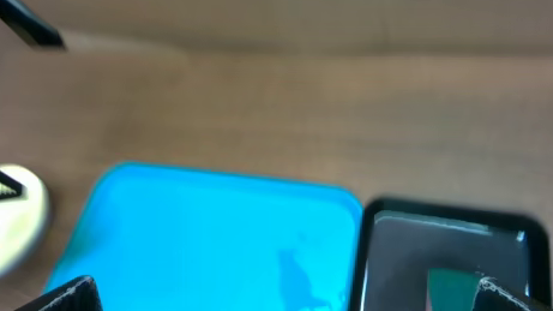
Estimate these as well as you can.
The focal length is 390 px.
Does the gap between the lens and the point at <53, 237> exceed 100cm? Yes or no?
No
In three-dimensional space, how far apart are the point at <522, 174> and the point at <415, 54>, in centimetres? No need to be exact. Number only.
23
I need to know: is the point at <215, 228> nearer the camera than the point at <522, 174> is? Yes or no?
No
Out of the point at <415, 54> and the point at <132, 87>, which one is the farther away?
point at <132, 87>
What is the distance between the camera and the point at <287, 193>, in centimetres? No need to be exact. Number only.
52
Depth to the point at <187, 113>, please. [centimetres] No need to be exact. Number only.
65
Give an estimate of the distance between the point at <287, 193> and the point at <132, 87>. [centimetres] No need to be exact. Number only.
39
